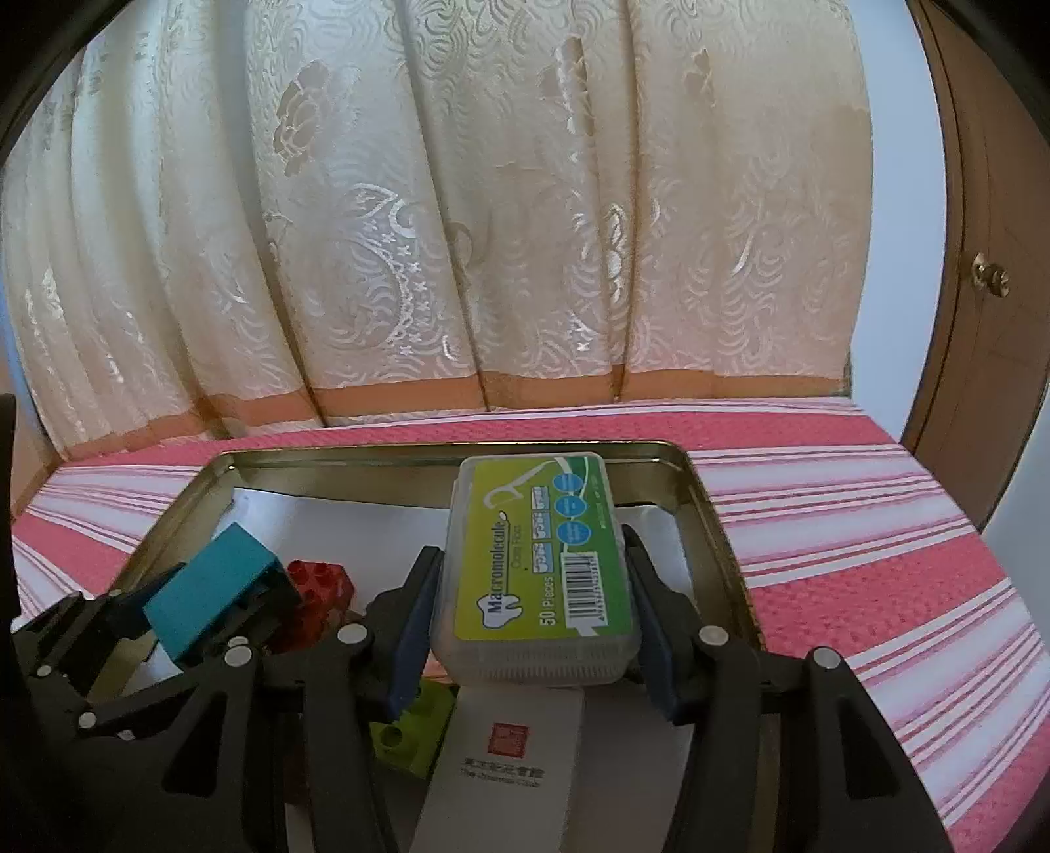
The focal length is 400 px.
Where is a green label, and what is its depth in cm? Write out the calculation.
Position in the image: (541, 573)
Edges: (464, 551), (618, 544)
Size in the image = sqrt((618 - 464)^2 + (551 - 544)^2) = 154 px
Actual size ≈ 4.3 cm
Depth = focal length * actual size / size in the image = 400 * 4.3 / 154 = 11.2 cm
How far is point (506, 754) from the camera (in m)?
0.095
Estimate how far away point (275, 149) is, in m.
0.195
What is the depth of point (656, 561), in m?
0.185
